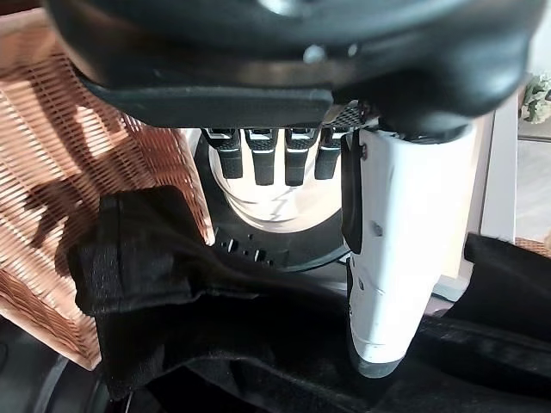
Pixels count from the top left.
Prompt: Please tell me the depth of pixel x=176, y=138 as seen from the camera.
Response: 370 millimeters

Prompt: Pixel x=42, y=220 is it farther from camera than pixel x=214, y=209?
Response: nope

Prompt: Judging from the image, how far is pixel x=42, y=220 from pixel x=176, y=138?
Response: 175 millimeters

